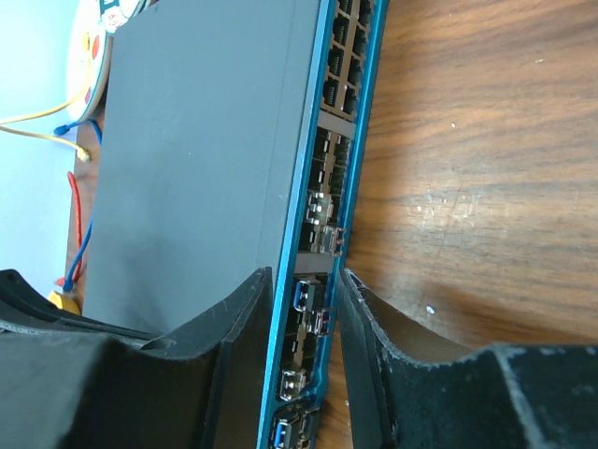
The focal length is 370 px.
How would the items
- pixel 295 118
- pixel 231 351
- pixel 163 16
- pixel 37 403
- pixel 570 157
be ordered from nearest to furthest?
pixel 37 403, pixel 231 351, pixel 570 157, pixel 295 118, pixel 163 16

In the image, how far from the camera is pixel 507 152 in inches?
5.41

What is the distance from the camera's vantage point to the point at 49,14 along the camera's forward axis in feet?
1.970

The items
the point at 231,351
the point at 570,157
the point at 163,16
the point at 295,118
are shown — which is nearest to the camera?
the point at 231,351

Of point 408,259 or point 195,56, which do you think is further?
point 195,56

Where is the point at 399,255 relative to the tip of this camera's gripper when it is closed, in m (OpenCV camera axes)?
(0.044, -0.006, 0.019)

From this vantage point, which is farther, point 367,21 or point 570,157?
point 367,21

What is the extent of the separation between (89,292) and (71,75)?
16.39 inches

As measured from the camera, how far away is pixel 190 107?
0.228 metres

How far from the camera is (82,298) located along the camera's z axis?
51.5 centimetres

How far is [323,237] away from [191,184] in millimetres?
97

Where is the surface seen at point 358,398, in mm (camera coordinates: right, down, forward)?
(13, 41, 89)

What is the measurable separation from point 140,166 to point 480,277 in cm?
24.6

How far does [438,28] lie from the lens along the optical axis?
6.28 inches

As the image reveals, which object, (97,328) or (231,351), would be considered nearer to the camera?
(231,351)

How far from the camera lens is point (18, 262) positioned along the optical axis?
0.597m

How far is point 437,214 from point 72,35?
708 millimetres

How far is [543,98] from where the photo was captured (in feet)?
0.426

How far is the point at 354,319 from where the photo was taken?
0.310ft

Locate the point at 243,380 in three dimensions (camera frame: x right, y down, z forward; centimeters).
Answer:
(-1.4, 3.4, 8.3)

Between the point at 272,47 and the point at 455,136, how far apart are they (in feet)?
0.310

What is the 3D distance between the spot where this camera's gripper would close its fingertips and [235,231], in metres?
0.053

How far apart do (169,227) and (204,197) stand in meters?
0.045

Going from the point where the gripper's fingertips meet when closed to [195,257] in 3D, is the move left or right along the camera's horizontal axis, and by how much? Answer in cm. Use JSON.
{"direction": "left", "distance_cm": 6.3}

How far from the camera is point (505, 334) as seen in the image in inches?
5.30

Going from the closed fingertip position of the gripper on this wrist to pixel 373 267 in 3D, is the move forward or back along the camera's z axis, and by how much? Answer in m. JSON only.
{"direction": "forward", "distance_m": 0.028}

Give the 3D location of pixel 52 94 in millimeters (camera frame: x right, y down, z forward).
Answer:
(-428, -230, 612)
